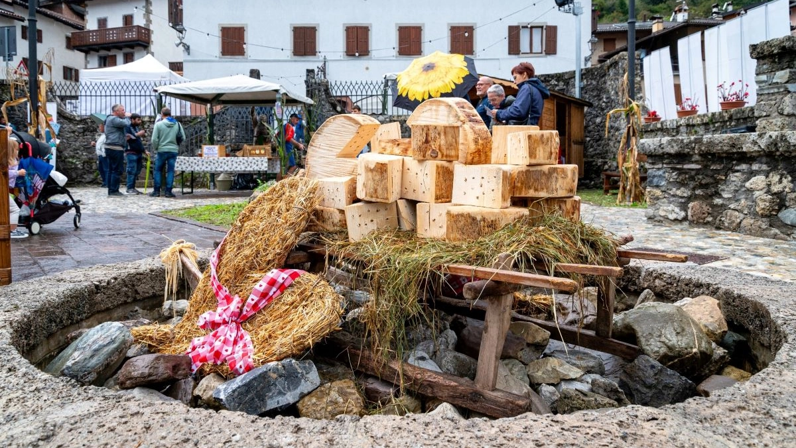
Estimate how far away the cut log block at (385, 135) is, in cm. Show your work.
Edges: (370, 145), (400, 125)
Real span ≈ 20.1 cm
Span in the image = √((400 - 370)² + (145 - 125)²) = 36 px
Focal length ≈ 610 px
Depth = focal length × real span / span in the image = 610 × 20.1 / 36 = 340.6 cm
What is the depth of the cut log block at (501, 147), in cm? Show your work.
Edges: (491, 130), (539, 130)
Real span ≈ 23.4 cm
Span in the image = 539 - 491 = 48 px
Depth = focal length × real span / span in the image = 610 × 23.4 / 48 = 297.4 cm
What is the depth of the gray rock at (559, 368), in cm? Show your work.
Edges: (527, 371), (583, 371)
Real span ≈ 28.1 cm
Span in the image = 583 - 527 = 56 px
Depth = focal length × real span / span in the image = 610 × 28.1 / 56 = 306.1 cm
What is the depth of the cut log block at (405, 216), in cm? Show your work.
Edges: (406, 199), (407, 230)
Real span ≈ 16.5 cm
Span in the image = √((407 - 406)² + (230 - 199)²) = 31 px
Depth = focal length × real span / span in the image = 610 × 16.5 / 31 = 324.7 cm
